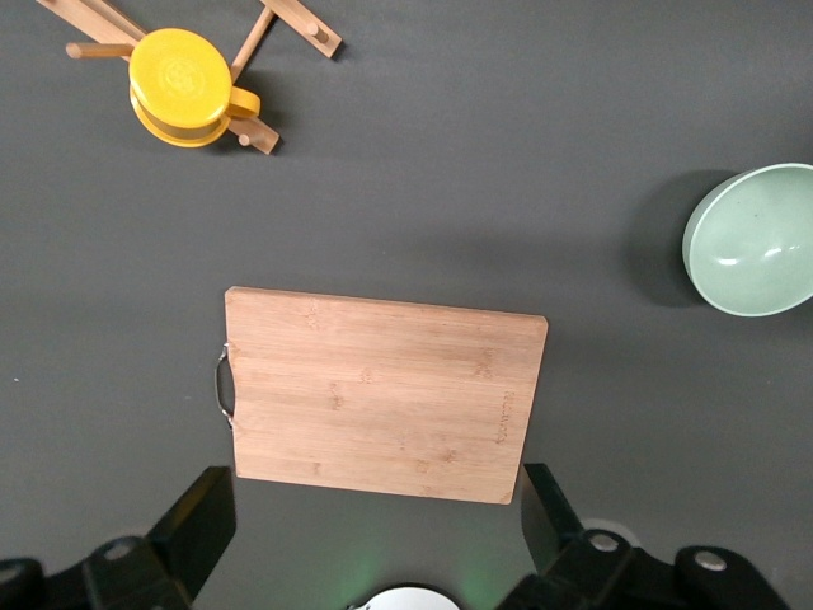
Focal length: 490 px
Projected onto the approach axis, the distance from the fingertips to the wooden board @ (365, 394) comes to 37 cm.
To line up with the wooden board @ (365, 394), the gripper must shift left.
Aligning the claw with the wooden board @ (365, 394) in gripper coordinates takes 4 cm left and 6 cm down.
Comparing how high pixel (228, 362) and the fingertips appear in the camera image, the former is higher.
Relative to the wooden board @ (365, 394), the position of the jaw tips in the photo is lower.
